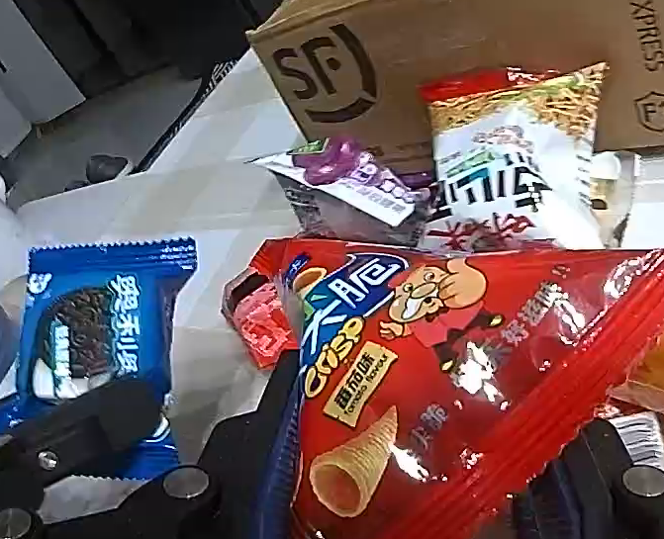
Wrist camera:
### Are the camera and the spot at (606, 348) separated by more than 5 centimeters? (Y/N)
Y

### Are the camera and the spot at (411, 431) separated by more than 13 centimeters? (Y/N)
N

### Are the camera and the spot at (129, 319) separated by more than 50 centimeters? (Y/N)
N

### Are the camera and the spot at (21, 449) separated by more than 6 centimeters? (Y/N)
Y

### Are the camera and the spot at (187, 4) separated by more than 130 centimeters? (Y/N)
Y

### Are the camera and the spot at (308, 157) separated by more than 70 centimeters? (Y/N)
N

